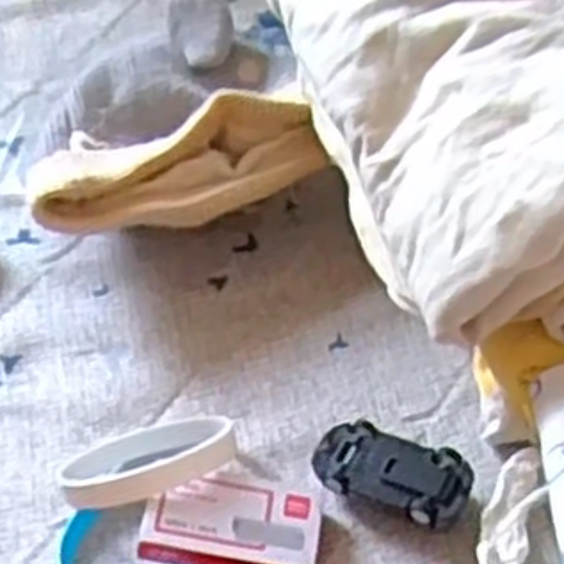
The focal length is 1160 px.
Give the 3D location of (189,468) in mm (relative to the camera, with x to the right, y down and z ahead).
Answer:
(-37, 75, 464)

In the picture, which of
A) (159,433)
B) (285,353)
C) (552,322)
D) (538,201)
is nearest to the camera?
(538,201)

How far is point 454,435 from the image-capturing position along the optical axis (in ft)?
1.600

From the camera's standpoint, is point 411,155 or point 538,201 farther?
point 411,155

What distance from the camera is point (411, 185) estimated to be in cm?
43.2

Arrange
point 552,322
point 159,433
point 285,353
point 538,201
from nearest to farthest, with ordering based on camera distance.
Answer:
point 538,201, point 552,322, point 159,433, point 285,353

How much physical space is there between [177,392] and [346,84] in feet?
0.527

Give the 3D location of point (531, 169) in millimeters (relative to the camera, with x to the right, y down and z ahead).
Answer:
(85, -38, 394)

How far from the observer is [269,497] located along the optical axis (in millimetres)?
458

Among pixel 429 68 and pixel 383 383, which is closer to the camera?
pixel 429 68

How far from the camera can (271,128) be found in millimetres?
563

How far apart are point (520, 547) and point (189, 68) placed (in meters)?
0.311

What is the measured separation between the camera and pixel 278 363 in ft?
1.740

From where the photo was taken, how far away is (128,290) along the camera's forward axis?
1.877 feet

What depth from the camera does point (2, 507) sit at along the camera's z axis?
1.615ft

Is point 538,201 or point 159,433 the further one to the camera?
point 159,433

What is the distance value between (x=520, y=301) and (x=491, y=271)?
2.3 centimetres

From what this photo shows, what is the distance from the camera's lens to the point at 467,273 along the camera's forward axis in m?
0.397

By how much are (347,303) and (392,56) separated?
0.135m

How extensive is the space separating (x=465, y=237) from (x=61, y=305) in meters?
0.241

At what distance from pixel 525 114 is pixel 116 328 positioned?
0.236 metres

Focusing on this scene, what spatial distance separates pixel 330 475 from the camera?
466mm

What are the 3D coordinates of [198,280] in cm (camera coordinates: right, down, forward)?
(-4.1, -0.1, 57.2)
